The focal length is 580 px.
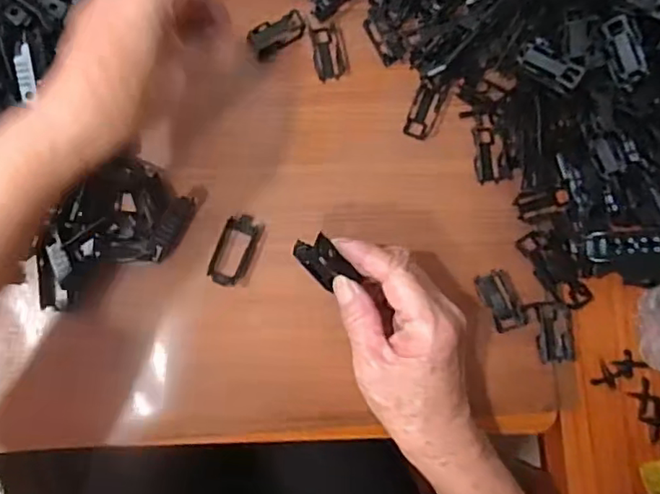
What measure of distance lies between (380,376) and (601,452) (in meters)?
0.17

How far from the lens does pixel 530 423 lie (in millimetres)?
406

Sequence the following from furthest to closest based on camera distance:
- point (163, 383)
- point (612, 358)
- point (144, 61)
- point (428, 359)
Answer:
point (612, 358)
point (163, 383)
point (428, 359)
point (144, 61)

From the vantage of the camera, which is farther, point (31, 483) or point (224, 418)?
point (31, 483)

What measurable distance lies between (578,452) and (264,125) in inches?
11.98

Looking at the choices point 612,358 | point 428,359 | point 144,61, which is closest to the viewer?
point 144,61

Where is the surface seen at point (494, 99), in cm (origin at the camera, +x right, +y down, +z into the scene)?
(10.8, -10.0, 41.7)

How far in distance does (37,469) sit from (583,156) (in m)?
0.49

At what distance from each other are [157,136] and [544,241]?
0.28 m

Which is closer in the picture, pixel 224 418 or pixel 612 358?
pixel 224 418

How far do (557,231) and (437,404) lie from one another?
15.9cm

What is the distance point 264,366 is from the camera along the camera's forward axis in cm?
39.0

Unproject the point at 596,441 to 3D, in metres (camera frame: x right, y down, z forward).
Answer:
(0.171, 0.128, 0.412)

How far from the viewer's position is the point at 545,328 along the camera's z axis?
1.352 ft

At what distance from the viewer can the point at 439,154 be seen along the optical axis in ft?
1.39

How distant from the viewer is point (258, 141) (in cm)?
41.0

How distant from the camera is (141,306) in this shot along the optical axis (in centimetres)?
38.0

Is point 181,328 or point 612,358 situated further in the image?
point 612,358

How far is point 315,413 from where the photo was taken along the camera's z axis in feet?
1.28

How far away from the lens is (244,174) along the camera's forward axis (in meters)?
0.41

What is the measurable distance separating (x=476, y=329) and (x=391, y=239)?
82 millimetres

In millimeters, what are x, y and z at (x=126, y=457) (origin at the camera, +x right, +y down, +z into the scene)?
(-186, 193, 501)

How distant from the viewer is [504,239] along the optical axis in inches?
16.46
